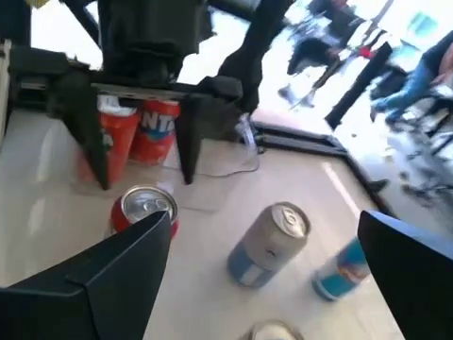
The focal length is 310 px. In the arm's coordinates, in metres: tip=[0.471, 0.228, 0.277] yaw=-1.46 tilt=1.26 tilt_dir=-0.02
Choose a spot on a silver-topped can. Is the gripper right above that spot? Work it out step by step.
Silver-topped can: pixel (275, 239)
Spot straight below the gripper: below the image
Error right in the image ≈ 0.102 m
Error up in the image ≈ 0.141 m
Image right, in the arm's axes = (cos(yaw), sin(yaw)) = (cos(-1.46), sin(-1.46)) = (0.111, -0.994)
Image up, in the arm's axes = (-sin(yaw), cos(yaw)) = (0.994, 0.111)
Move = error right · image right + error up · image up = 0.102 · (0.111, -0.994) + 0.141 · (0.994, 0.111) = (0.151, -0.086) m
New position = tip + move = (0.471, 0.228) + (0.151, -0.086) = (0.622, 0.142) m
Length of the move = √(0.151² + (-0.086)²) = 0.174 m
Lined up (within 0.02 m)? 0.174 ≥ 0.02, so no
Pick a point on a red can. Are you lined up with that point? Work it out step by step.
Red can: pixel (155, 136)
Spot straight below the gripper: below the image
Error right in the image ≈ -0.059 m
Error up in the image ≈ 0.299 m
Image right, in the arm's axes = (cos(yaw), sin(yaw)) = (cos(-1.46), sin(-1.46)) = (0.111, -0.994)
Image up, in the arm's axes = (-sin(yaw), cos(yaw)) = (0.994, 0.111)
Move = error right · image right + error up · image up = -0.059 · (0.111, -0.994) + 0.299 · (0.994, 0.111) = (0.291, 0.092) m
New position = tip + move = (0.471, 0.228) + (0.291, 0.092) = (0.762, 0.320) m
Length of the move = √(0.291² + 0.092²) = 0.305 m
Lined up (within 0.02 m)? 0.305 ≥ 0.02, so no
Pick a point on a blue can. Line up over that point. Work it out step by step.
Blue can: pixel (343, 272)
Spot straight below the gripper: below the image
Error right in the image ≈ 0.237 m
Error up in the image ≈ 0.160 m
Image right, in the arm's axes = (cos(yaw), sin(yaw)) = (cos(-1.46), sin(-1.46)) = (0.111, -0.994)
Image up, in the arm's axes = (-sin(yaw), cos(yaw)) = (0.994, 0.111)
Move = error right · image right + error up · image up = 0.237 · (0.111, -0.994) + 0.160 · (0.994, 0.111) = (0.185, -0.218) m
New position = tip + move = (0.471, 0.228) + (0.185, -0.218) = (0.656, 0.010) m
Length of the move = √(0.185² + (-0.218)²) = 0.286 m
Already lined up (within 0.02 m)? 0.286 ≥ 0.02, so no
